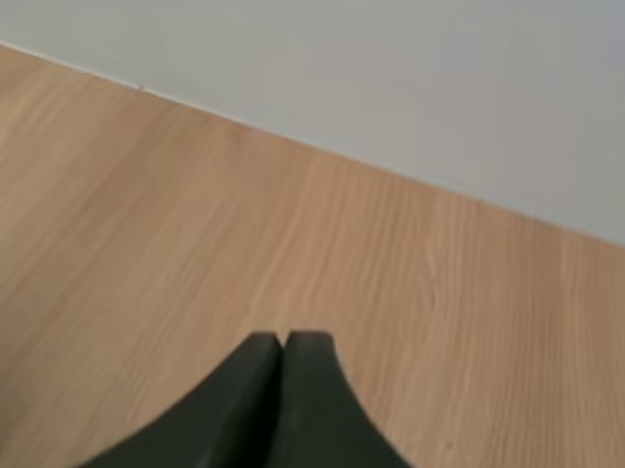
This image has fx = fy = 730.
Is the point at (295, 133) less than 13 inches from the camera?
no
Is the point at (390, 159) less than 40 inches from the camera?
yes
Is the point at (566, 163) less than 30 inches from the camera?
yes
Is the point at (157, 304) less than 10 inches from the camera?
no
Is the point at (532, 213) less than 40 inches from the camera?
yes
Is the point at (247, 232) less than 20 inches from the camera?
yes
